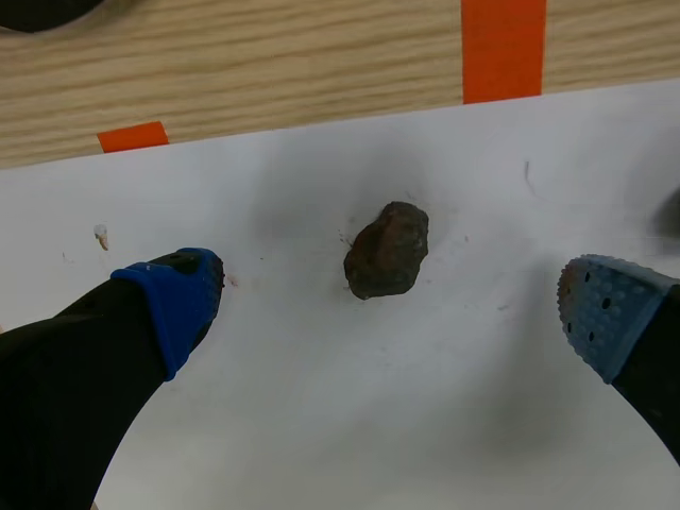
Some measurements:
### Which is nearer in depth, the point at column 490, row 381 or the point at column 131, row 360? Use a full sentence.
Comparing the point at column 490, row 381 and the point at column 131, row 360, the smaller distance from the camera belongs to the point at column 131, row 360.

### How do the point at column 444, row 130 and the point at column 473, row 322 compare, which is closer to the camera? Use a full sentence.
Out of the point at column 444, row 130 and the point at column 473, row 322, closest to the camera is the point at column 444, row 130.

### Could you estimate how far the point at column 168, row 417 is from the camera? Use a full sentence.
In camera coordinates, the point at column 168, row 417 has a depth of 0.161 m.

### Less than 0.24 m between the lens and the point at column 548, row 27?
Yes.

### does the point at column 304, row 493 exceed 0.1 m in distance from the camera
Yes.

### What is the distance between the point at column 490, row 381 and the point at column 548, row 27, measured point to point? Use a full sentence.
The actual distance between the point at column 490, row 381 and the point at column 548, row 27 is close to 0.111 m.

